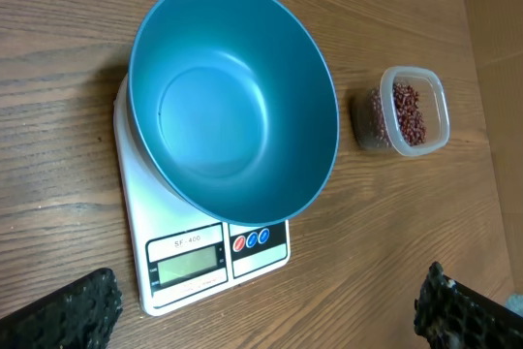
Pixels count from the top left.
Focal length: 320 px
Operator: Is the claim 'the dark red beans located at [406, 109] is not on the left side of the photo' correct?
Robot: yes
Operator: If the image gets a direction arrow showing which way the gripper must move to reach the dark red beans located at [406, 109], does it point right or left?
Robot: right
